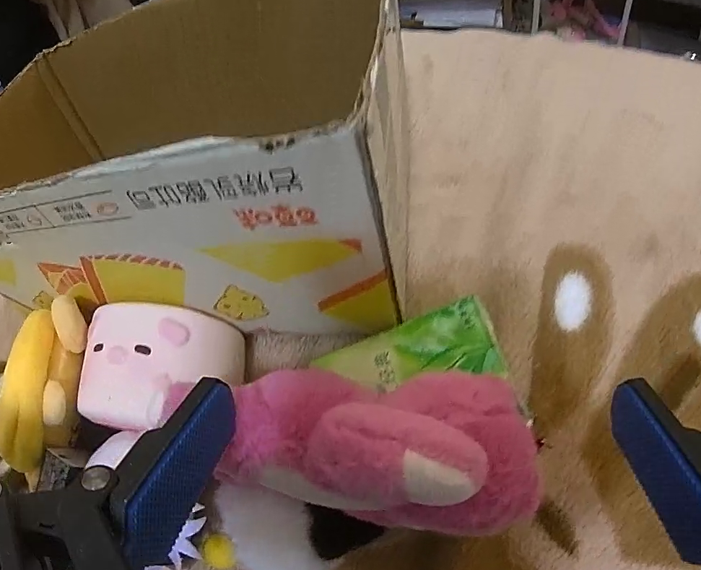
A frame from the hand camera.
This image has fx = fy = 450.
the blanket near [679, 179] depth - 201 millimetres
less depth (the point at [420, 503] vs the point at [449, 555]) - the point at [420, 503]
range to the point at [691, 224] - 187 millimetres
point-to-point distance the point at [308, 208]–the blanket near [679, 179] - 218 millimetres
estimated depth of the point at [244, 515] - 146 millimetres
